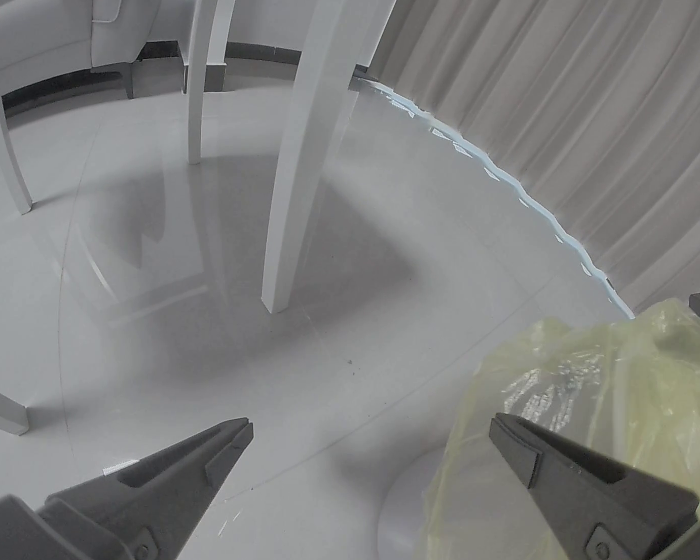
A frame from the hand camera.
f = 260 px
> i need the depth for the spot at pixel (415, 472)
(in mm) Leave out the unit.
239
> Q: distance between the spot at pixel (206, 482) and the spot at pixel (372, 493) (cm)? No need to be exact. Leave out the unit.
23
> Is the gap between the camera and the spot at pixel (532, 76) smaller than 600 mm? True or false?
False
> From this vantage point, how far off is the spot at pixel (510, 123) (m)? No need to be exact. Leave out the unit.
1.02
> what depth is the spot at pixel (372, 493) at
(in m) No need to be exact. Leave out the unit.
0.22
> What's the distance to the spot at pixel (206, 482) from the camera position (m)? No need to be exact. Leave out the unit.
0.06
